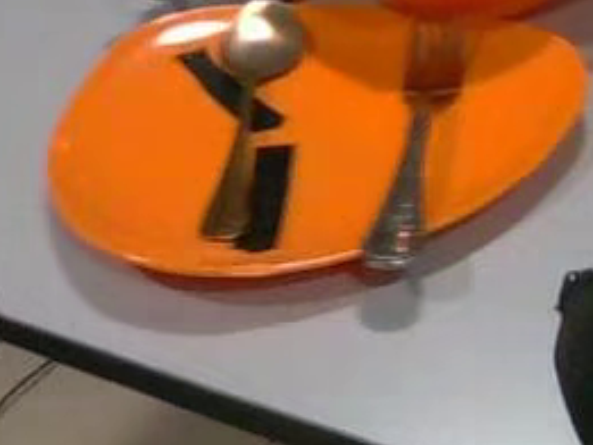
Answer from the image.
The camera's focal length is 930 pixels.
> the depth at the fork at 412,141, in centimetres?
37.3 centimetres
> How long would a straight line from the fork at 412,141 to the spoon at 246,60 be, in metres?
0.116 metres
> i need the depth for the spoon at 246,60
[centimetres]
45.3 centimetres
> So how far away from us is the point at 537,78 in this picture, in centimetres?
40.9 centimetres
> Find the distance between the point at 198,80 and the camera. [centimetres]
45.6 centimetres
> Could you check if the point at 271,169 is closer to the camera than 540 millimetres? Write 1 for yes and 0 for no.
1
